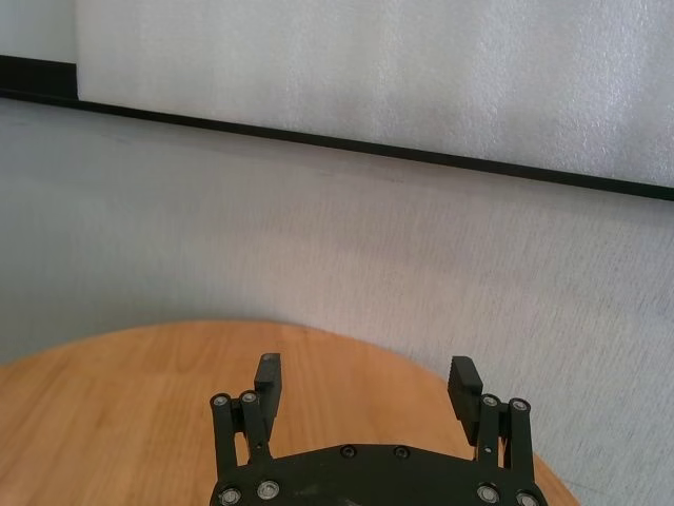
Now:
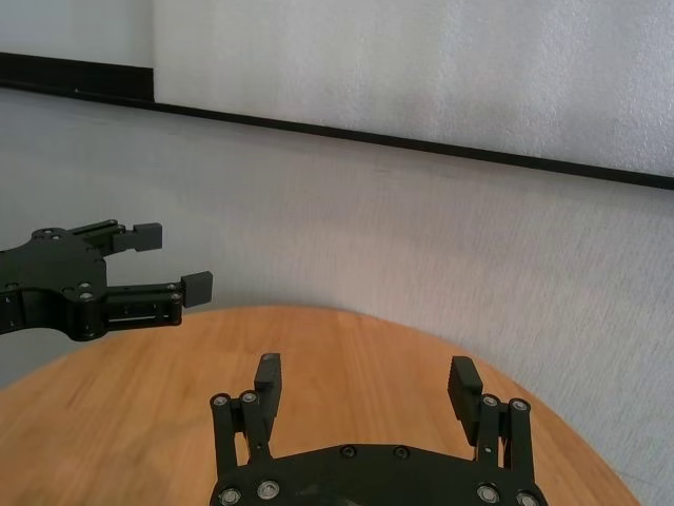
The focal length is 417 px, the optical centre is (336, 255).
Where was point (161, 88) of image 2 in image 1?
[85, 85]
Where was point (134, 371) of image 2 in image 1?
[41, 398]
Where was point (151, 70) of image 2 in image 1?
[73, 65]
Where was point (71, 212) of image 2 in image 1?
out of view
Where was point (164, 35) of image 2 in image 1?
[88, 27]
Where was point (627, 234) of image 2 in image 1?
[571, 238]
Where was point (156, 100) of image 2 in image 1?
[80, 98]
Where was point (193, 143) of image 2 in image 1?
[124, 146]
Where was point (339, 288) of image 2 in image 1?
[284, 300]
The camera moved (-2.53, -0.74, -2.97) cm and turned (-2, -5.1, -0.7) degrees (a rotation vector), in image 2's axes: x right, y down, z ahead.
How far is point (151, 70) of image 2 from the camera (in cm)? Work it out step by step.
In image 1: (73, 65)
Lens distortion: small
With the camera's turn undone = (73, 65) rotated by (2, 5.1, 0.7) degrees = (121, 54)
Disparity in x = 121 - 151 = -30 px
Pixels from centre = 121 - 336 = -215 px
Depth = (focal length * move right - pixels from centre * move ahead) / disparity = (417 * (-2.53) - (-215) * (-2.97)) / (-30) = (-1055.01 - 638.55) / (-30) = -1693.56 / (-30) = 56.5 cm
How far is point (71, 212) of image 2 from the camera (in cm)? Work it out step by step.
In image 1: out of view, so can't triangulate
Depth by eye: about 78.4 cm
